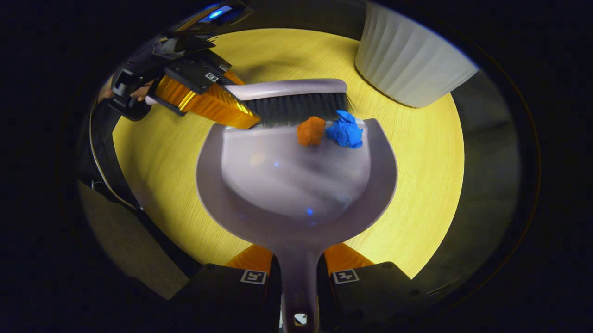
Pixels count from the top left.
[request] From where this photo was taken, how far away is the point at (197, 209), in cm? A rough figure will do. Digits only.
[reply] 19
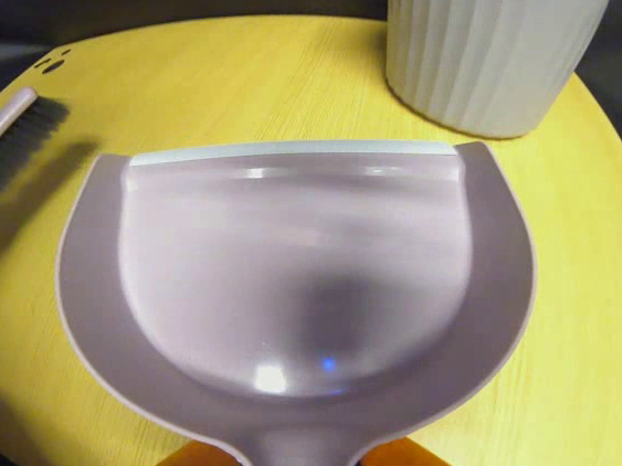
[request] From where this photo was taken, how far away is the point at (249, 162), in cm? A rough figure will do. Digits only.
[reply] 18
